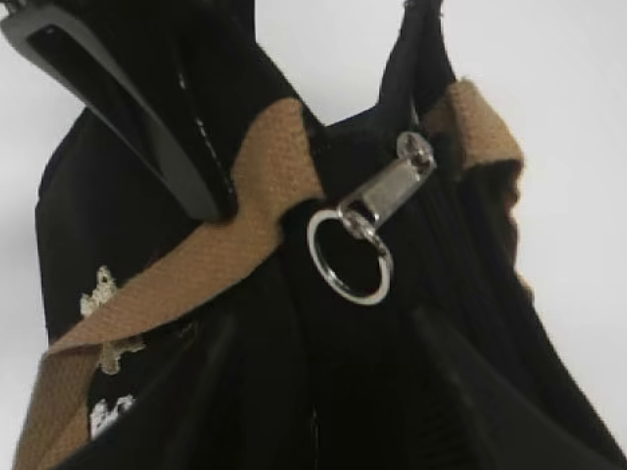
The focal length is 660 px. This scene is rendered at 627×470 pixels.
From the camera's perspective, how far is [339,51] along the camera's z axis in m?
0.379

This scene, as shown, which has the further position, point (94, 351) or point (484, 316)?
point (94, 351)

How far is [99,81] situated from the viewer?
0.574 feet

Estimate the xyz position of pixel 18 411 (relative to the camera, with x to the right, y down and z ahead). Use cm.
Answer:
(-11.6, 6.9, 26.4)

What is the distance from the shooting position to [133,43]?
0.509 ft

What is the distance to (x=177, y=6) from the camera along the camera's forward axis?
0.158 meters

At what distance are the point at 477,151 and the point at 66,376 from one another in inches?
6.06

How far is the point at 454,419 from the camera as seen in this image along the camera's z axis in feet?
0.297

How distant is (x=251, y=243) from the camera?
174 millimetres

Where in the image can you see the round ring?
(351, 257)

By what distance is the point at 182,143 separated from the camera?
16.9 cm

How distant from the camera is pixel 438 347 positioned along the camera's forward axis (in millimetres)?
103

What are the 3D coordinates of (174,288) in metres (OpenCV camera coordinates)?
(-0.041, 0.016, 0.198)

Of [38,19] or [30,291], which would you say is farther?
[30,291]

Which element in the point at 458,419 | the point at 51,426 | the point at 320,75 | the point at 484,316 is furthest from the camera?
the point at 320,75

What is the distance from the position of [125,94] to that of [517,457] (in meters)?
0.139

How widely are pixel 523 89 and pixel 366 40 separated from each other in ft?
0.352

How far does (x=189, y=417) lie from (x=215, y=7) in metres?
0.106
